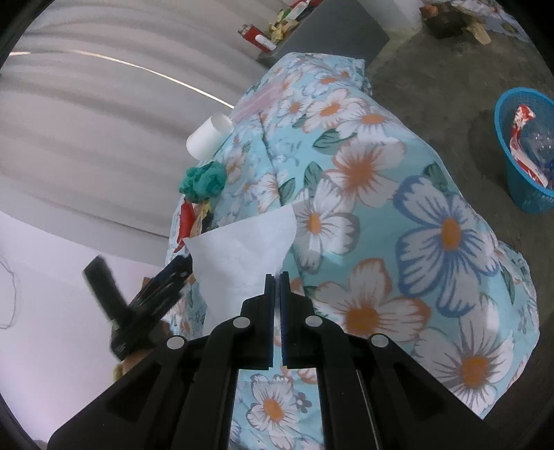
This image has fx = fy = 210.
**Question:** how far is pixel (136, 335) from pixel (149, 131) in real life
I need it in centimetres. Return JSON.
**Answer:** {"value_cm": 114.9}

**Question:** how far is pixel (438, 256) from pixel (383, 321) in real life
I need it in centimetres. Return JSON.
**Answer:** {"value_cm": 4.6}

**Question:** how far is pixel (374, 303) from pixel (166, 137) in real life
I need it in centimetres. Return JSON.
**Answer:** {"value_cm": 125.3}

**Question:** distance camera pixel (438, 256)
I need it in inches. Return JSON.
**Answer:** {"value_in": 3.3}

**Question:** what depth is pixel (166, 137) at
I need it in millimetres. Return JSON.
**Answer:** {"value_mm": 1009}

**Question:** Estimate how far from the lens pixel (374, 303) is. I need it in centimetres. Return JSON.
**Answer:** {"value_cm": 10.6}

